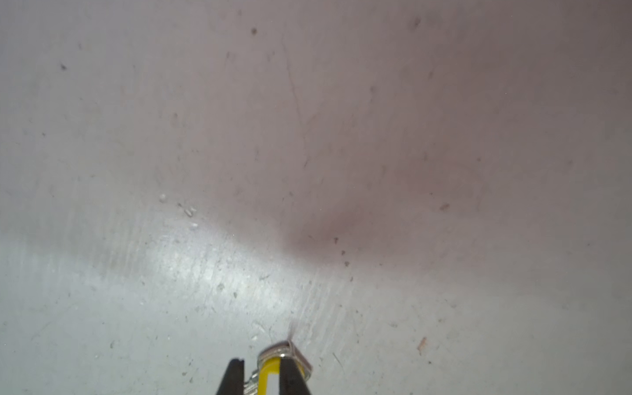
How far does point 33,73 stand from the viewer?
91 mm

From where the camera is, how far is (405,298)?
0.14 m

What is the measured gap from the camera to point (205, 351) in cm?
13.3

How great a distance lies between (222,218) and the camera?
0.12 meters

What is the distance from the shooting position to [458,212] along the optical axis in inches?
5.12

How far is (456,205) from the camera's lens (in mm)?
129

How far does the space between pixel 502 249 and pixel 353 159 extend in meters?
0.07

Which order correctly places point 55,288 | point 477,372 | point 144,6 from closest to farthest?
point 144,6 → point 55,288 → point 477,372

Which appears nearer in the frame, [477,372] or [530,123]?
[530,123]

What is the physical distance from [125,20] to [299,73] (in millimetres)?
63

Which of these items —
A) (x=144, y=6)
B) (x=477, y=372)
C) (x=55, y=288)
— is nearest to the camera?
(x=144, y=6)

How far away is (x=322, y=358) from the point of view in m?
0.14

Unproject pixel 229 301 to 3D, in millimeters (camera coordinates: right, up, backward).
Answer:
(-40, -45, -127)

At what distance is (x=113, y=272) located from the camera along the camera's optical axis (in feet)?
0.38

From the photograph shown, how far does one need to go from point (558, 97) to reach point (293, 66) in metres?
0.09

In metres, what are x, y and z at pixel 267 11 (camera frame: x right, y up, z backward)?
(-0.017, 0.059, -0.100)

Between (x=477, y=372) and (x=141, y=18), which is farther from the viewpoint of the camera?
(x=477, y=372)

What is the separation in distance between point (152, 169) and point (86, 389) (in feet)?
0.40

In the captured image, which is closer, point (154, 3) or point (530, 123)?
point (154, 3)

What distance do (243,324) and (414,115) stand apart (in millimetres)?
109

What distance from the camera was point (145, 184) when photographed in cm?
10.8

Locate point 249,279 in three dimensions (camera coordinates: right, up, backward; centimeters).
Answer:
(-3.0, -3.4, -12.6)

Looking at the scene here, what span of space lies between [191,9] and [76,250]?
10.4cm
